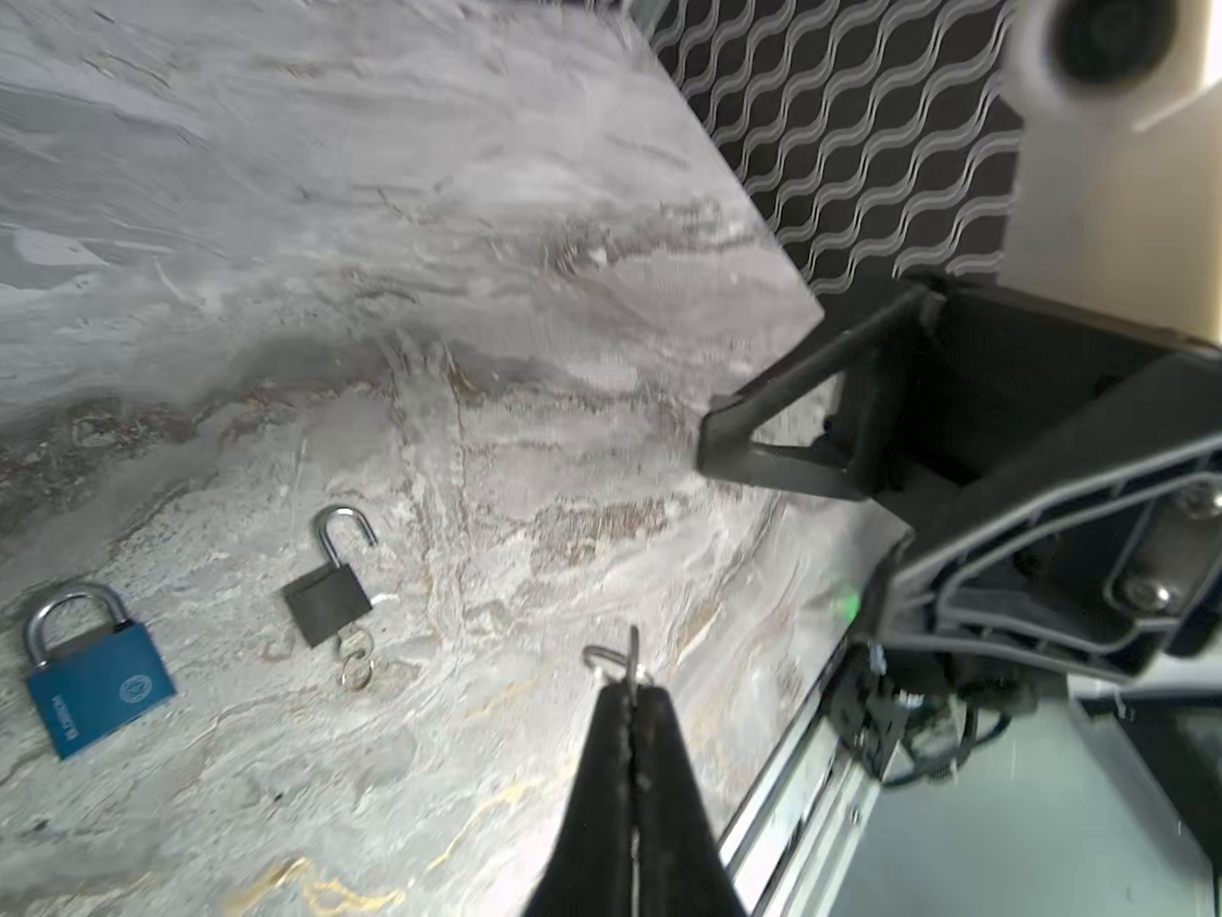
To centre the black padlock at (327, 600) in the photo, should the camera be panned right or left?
Left
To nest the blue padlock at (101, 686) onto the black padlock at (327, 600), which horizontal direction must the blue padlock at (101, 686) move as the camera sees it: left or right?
Right
